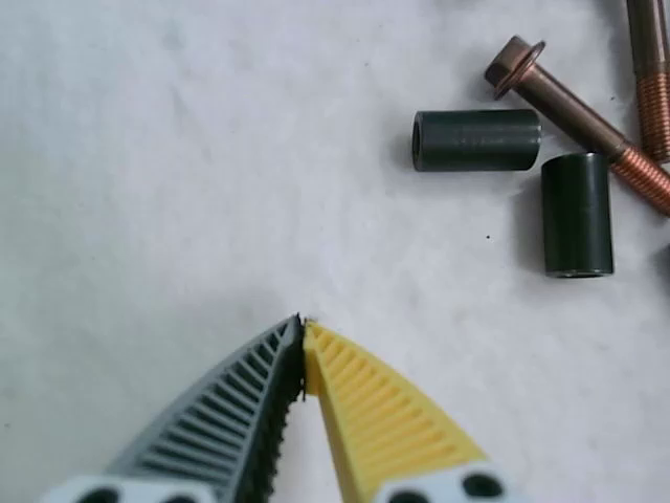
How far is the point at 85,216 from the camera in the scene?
0.540 feet

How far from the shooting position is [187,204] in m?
0.164

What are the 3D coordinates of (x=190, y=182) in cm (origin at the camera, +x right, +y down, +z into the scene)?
(-5.1, -2.5, 16.5)

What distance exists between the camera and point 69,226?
16.6 centimetres

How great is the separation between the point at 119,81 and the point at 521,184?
0.485 feet

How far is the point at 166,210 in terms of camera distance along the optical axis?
16.4cm

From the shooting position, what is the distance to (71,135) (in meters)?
0.170

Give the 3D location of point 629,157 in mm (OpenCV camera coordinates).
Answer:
(96, -32, 156)

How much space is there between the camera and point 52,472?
15.4 centimetres

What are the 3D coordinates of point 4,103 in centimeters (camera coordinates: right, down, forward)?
(-12.0, -5.5, 17.1)

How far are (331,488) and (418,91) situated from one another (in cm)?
13.6

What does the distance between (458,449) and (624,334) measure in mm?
93

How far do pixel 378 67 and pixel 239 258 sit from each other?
8.4 cm

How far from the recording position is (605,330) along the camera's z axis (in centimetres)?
15.3

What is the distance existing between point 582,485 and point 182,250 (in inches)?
5.87

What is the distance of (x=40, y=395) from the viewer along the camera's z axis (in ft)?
0.521

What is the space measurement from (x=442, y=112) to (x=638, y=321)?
0.307 feet

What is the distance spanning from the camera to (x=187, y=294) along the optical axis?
160mm
